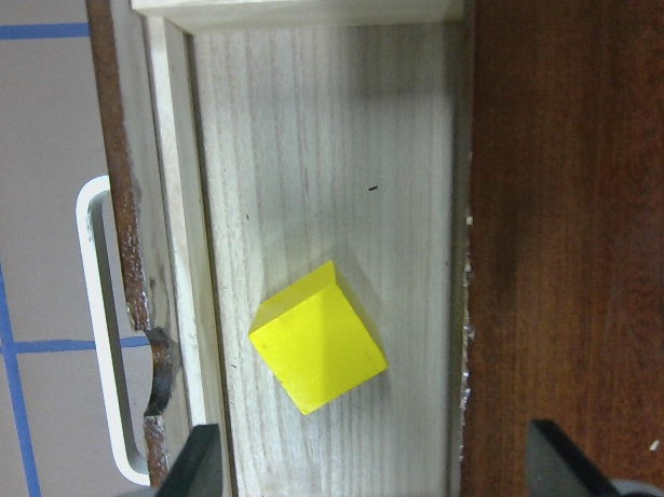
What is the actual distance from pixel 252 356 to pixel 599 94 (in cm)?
21.2

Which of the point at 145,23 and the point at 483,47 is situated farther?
the point at 145,23

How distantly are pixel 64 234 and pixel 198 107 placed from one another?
0.201m

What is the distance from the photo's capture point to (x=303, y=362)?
0.773 feet

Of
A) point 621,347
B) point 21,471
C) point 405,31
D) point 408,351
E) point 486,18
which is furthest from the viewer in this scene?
point 21,471

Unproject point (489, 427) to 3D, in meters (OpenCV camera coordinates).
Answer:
(0.065, 0.073, 0.204)

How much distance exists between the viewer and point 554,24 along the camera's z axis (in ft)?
0.577

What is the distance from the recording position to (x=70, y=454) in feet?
1.389

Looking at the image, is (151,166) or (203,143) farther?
(203,143)

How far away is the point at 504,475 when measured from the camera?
20.9cm

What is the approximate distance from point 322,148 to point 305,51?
4.9 cm

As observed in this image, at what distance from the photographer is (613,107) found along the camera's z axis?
0.183 m

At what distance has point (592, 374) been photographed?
20.3 centimetres

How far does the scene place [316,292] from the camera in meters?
0.232

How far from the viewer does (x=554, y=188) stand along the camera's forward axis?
0.615ft

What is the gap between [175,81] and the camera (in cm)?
22.8

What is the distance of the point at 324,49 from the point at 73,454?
390mm

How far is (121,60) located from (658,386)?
0.252m

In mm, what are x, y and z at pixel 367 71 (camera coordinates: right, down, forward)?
(18, -91, 257)

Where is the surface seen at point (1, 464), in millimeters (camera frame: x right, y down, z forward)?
(-281, 184, 421)

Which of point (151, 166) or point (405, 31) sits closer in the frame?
point (151, 166)

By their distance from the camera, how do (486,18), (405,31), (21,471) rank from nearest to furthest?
(486,18) < (405,31) < (21,471)

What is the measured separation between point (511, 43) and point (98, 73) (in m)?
0.152
